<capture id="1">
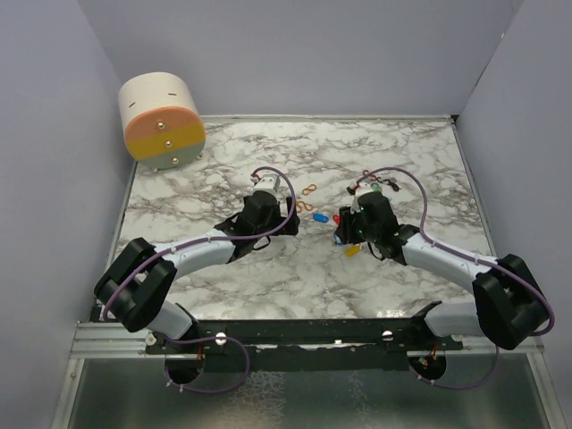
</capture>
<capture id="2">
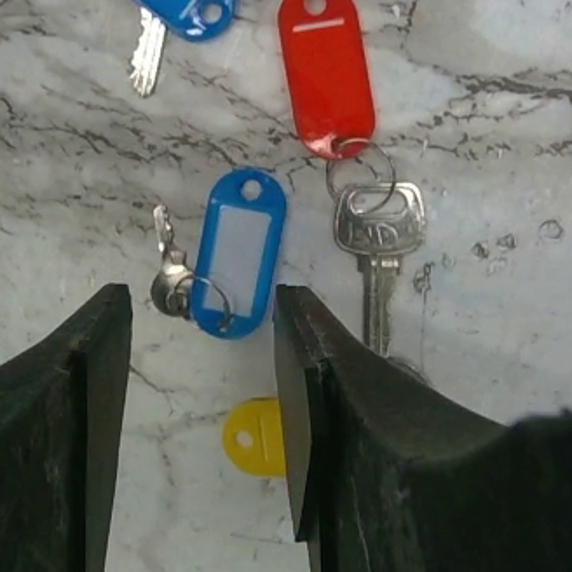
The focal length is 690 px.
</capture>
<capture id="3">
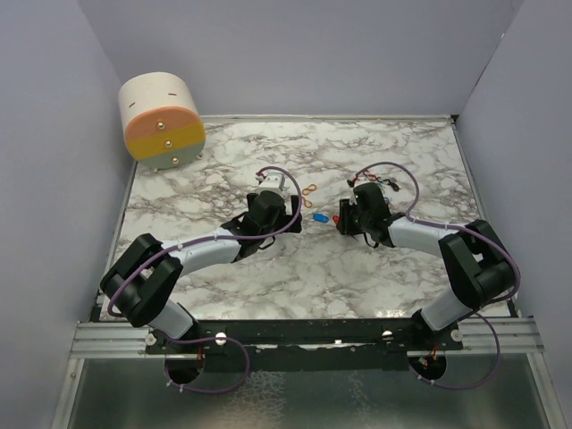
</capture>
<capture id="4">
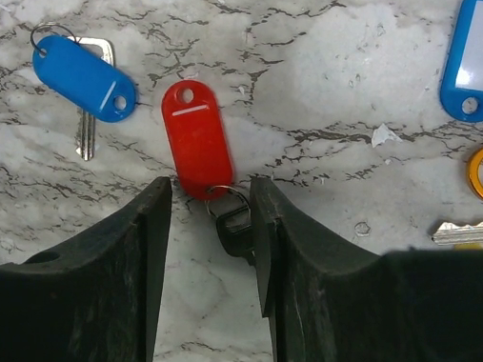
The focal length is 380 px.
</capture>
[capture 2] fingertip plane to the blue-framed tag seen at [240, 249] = 3.5 cm
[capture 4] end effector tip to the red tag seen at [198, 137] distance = 1.9 cm
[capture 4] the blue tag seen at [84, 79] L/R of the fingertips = left
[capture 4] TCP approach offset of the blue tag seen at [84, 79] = 3.7 cm
